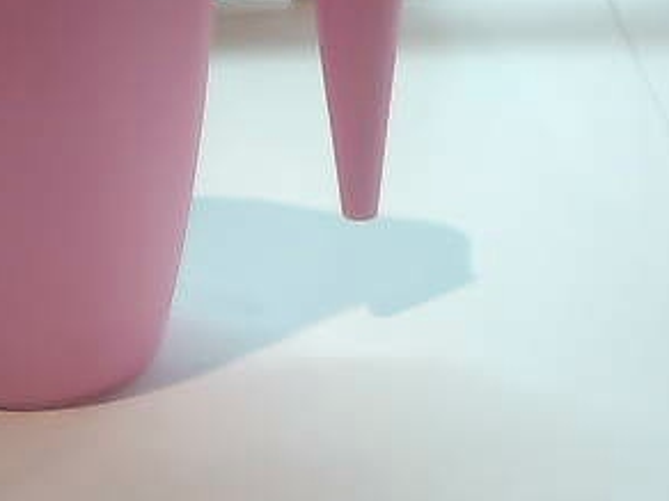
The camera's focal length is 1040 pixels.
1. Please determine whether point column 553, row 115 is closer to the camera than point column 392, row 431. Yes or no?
No.
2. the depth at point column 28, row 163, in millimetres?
Approximately 299 millimetres.
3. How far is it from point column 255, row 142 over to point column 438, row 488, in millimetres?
Approximately 256 millimetres.
